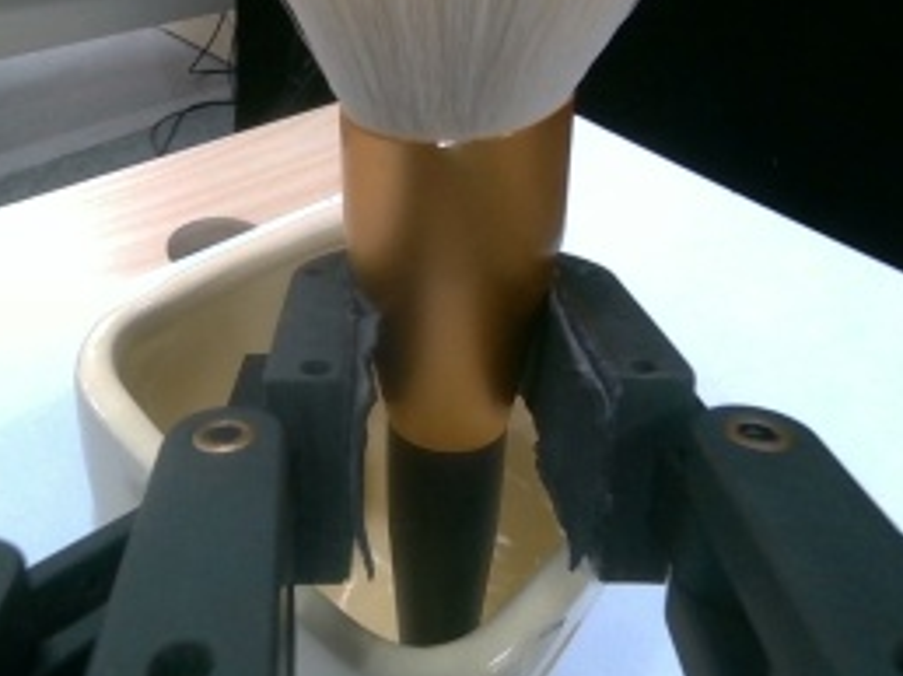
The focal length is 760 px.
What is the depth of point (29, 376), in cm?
24.8
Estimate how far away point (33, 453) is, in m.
0.225
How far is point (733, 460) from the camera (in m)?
0.066
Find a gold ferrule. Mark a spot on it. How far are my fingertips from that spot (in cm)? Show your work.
Where the fingertips would meet: at (440, 317), depth ≈ 11.4 cm
Gold ferrule: at (456, 267), depth ≈ 8.4 cm
Forward = object depth − fingertip depth = 8.4 − 11.4 = -3.0 cm
Right of the fingertips ≈ -0.1 cm
Down from the fingertips ≈ -0.7 cm
Distance = √(forward² + right² + down²) = √((-3.0)² + (-0.1)² + (-0.7)²) = 3.1 cm
